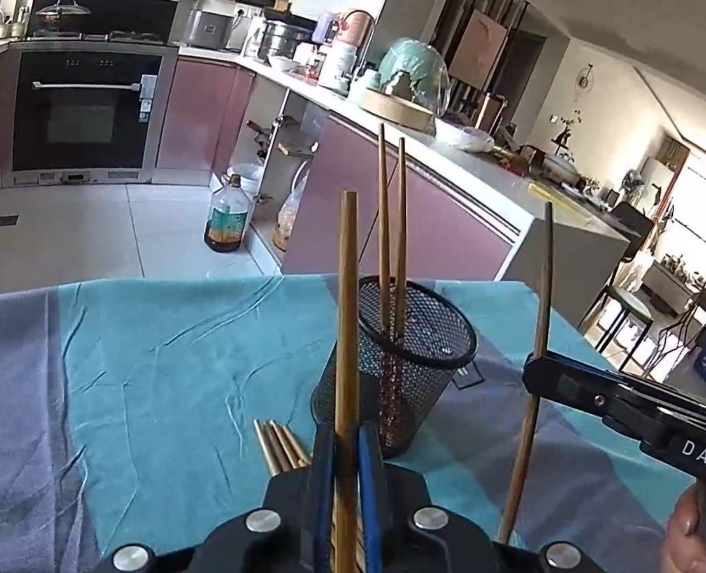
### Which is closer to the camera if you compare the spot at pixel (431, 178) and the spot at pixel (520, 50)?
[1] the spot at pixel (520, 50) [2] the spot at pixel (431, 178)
2

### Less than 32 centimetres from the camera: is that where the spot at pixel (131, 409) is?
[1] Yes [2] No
1

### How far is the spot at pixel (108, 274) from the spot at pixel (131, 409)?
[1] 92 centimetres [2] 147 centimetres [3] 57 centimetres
2

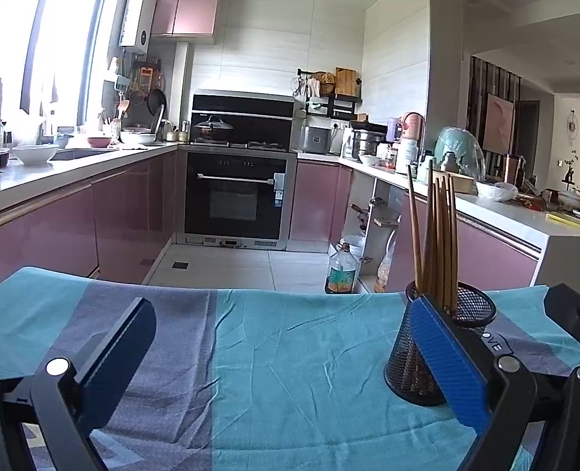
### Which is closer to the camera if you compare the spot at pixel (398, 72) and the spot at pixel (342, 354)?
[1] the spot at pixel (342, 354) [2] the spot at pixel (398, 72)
1

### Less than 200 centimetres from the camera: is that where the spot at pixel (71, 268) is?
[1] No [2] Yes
2

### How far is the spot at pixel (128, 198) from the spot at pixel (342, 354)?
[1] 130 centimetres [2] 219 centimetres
1

